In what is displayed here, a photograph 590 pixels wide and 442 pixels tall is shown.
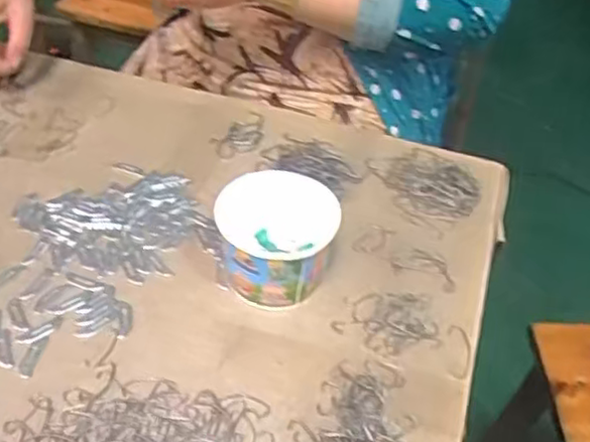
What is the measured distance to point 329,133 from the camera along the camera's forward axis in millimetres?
721

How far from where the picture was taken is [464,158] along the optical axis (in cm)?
69.7

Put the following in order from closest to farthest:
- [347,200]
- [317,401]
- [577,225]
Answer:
[317,401], [347,200], [577,225]

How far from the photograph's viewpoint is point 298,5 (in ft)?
2.354

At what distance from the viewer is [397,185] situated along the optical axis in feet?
2.200

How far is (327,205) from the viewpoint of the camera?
1.830 feet

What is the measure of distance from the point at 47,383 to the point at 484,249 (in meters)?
0.378

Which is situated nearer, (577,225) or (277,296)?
(277,296)

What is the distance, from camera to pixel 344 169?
2.225 ft

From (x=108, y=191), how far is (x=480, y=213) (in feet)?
1.133

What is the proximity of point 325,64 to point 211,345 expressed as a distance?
40.2 cm

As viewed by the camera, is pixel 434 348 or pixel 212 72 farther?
pixel 212 72

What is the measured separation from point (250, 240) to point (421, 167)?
19.5cm

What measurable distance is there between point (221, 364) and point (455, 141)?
1.315 meters

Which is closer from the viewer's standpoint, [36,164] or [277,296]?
[277,296]

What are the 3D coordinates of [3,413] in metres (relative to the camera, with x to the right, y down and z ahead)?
(-0.202, 0.134, 0.481)

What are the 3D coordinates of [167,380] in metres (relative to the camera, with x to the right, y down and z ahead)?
(-0.093, 0.117, 0.509)

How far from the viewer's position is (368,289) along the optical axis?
578 mm

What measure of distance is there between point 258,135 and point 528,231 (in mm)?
1502

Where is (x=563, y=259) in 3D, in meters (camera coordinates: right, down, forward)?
(0.817, 0.117, 2.113)

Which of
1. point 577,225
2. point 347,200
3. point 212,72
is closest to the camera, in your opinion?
point 347,200

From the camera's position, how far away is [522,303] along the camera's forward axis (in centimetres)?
216.5

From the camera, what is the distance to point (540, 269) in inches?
83.19
